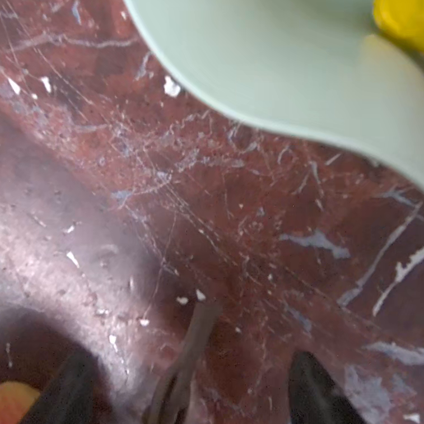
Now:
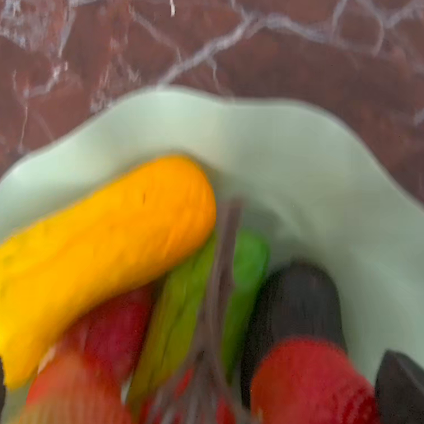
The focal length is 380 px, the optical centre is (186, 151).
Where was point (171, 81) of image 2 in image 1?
out of view
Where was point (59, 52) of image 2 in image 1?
out of view
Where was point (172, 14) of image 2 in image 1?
out of view
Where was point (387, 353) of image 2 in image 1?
on the gripper
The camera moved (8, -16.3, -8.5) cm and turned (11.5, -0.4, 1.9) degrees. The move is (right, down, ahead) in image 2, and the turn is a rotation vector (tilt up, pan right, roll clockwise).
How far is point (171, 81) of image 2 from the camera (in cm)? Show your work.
Same point in image 1: out of view, so can't triangulate
Depth ≈ 24.2 cm
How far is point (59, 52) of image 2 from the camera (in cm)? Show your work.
Same point in image 1: out of view, so can't triangulate
Depth ≈ 25.3 cm
